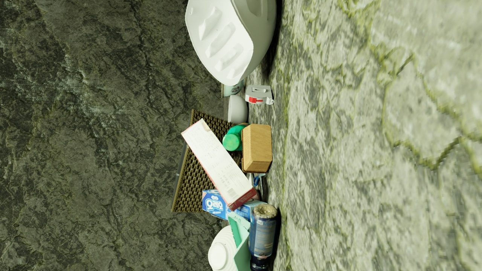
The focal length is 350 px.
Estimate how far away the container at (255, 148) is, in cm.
80.5
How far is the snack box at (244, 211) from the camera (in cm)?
88.3
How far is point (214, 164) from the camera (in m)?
0.845
